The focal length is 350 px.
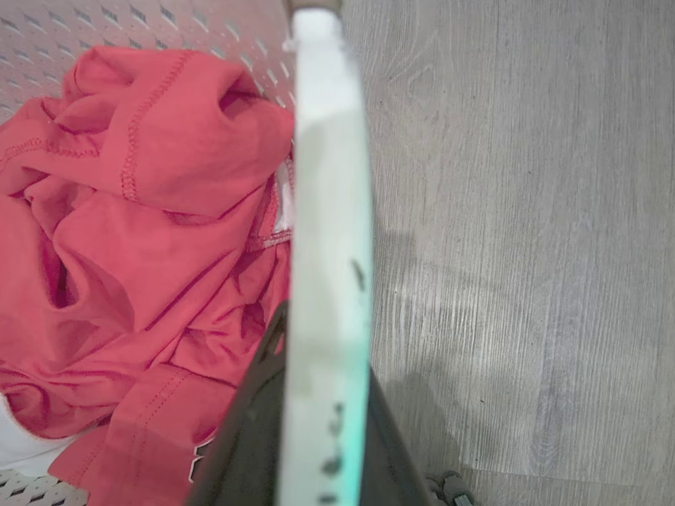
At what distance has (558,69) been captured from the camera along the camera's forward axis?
0.38m

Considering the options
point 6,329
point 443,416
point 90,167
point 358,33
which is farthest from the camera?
point 358,33

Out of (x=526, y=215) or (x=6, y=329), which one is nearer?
(x=6, y=329)

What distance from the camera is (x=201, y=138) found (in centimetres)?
11.4

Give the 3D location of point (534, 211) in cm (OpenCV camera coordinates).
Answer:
(19.7, -4.2, 36.7)

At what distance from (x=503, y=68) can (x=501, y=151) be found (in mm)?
91

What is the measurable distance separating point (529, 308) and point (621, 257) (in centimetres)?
10.3

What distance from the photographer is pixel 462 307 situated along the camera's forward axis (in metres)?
0.36

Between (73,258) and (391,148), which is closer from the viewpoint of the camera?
(73,258)

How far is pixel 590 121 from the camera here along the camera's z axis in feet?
1.22

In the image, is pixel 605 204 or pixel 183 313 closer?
pixel 183 313

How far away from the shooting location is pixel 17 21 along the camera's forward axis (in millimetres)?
124

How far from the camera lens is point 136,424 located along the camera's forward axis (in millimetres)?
149

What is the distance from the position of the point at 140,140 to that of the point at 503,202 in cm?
34.7

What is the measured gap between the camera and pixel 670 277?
1.172 ft

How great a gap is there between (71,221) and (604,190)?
448 mm

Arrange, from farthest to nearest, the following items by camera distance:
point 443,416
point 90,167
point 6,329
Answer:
1. point 443,416
2. point 6,329
3. point 90,167

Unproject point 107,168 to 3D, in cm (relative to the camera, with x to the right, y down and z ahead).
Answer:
(-8.5, -3.1, 11.9)

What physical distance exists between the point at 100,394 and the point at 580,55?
1.683 feet

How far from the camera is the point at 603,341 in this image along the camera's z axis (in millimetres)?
355

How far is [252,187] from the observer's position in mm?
138

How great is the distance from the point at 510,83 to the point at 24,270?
17.35 inches

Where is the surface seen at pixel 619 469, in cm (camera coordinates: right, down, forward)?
(27.1, 20.8, 34.3)
